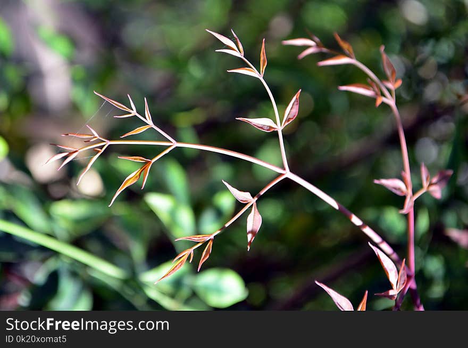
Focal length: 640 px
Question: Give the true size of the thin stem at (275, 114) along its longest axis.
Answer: It's 5.8 cm long.

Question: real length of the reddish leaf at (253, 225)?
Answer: That's around 2.3 cm.

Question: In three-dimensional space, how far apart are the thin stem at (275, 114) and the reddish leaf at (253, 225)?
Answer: About 5.3 cm.

